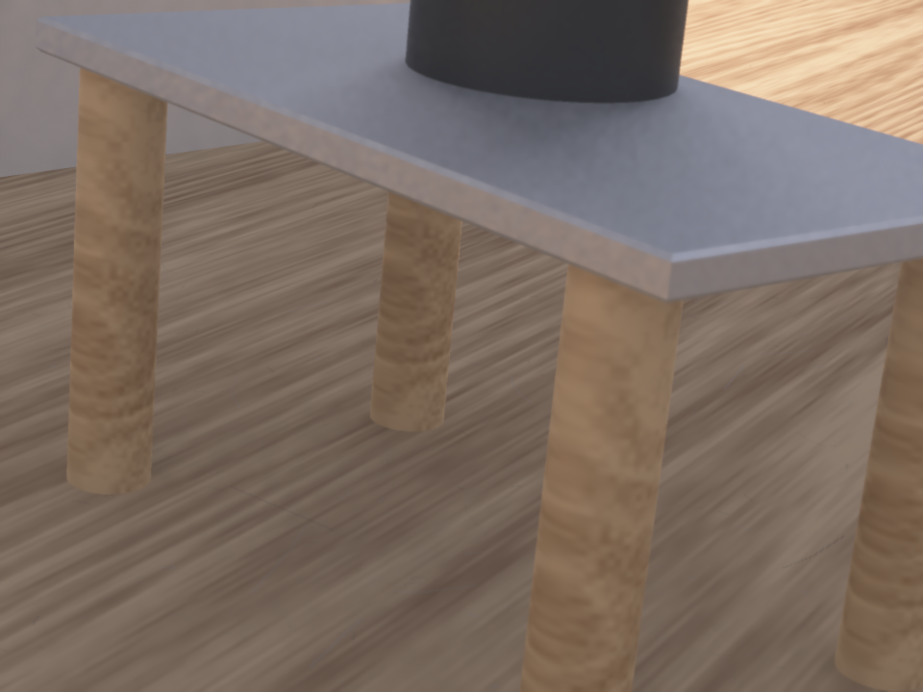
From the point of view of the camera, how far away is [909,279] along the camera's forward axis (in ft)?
1.28

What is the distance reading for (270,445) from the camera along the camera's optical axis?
50.7 cm

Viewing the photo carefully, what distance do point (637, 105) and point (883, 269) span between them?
325mm

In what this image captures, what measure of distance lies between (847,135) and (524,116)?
6.7 centimetres

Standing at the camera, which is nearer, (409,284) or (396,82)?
(396,82)

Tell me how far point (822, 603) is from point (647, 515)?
4.80 inches

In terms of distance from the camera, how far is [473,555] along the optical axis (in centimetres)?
45.5

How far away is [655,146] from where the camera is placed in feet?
1.25

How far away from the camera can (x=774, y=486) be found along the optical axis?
51.2cm

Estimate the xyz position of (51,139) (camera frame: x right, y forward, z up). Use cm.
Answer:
(-15.1, 74.3, 7.6)

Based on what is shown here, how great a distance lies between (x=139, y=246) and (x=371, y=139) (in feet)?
0.34

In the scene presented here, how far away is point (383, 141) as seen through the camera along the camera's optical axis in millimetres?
364

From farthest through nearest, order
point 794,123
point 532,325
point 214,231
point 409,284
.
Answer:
point 214,231
point 532,325
point 409,284
point 794,123

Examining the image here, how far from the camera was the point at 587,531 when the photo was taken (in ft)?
1.11

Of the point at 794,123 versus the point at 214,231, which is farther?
the point at 214,231

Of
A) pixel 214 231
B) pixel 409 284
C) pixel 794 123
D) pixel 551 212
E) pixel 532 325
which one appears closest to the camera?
pixel 551 212

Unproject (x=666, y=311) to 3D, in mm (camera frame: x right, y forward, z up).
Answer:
(33, 327, 6)

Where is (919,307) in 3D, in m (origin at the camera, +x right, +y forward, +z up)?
(0.088, 0.388, 0.007)

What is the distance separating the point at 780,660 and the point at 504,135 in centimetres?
12.7

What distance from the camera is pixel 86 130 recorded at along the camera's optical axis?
0.44 metres

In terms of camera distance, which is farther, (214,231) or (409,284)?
(214,231)

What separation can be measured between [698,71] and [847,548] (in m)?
0.62

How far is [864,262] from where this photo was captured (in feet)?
1.11
